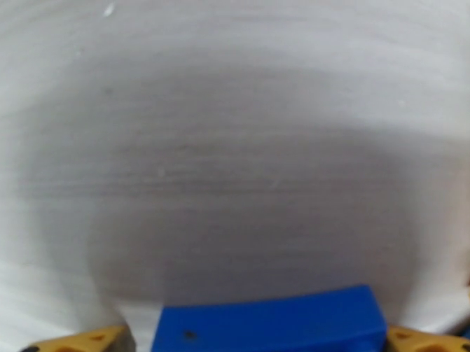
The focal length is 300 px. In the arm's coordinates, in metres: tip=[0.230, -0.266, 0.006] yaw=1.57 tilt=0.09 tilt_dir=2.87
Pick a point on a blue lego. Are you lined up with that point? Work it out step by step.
Blue lego: at (268, 343)
Spot straight below the gripper: (250, 348)
Offset right in the picture ≈ 0.003 m
Offset up in the picture ≈ 0.022 m
Picture right, in the arm's axes = (cos(yaw), sin(yaw)) = (cos(1.57), sin(1.57)) = (0.001, 1.000)
Picture up, in the arm's axes = (-sin(yaw), cos(yaw)) = (-1.000, 0.001)
Move = offset right * picture right + offset up * picture up = 0.003 * (0.001, 1.000) + 0.022 * (-1.000, 0.001) = (-0.022, 0.003) m
New position = tip + move = (0.230, -0.266) + (-0.022, 0.003) = (0.208, -0.263) m
Distance to move = sqrt((-0.022)^2 + 0.003^2) = 0.022 m
Lined up (within 0.02 m)? 0.022 >= 0.02, so no
